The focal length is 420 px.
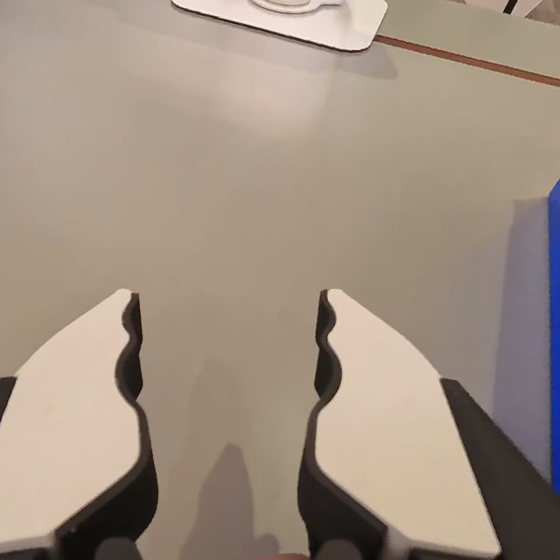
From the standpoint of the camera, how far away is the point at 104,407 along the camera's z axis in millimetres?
77

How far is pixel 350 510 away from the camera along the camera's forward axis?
64mm

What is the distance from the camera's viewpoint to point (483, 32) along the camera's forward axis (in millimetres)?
557

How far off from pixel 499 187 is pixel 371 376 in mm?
314

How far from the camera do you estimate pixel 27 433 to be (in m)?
0.069

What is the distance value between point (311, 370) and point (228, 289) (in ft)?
0.221

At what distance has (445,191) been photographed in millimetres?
342

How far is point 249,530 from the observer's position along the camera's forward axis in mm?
164

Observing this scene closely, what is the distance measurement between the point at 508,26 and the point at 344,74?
272mm

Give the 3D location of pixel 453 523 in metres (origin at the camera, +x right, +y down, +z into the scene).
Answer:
(0.025, 0.037, 0.063)

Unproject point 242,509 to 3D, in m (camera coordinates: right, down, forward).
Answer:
(-0.016, 0.098, 0.169)

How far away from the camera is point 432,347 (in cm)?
24.4

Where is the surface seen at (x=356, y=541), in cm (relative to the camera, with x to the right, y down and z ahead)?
(1.2, 4.2, 6.5)

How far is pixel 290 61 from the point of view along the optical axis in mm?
443

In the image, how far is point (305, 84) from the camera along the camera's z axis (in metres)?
0.417
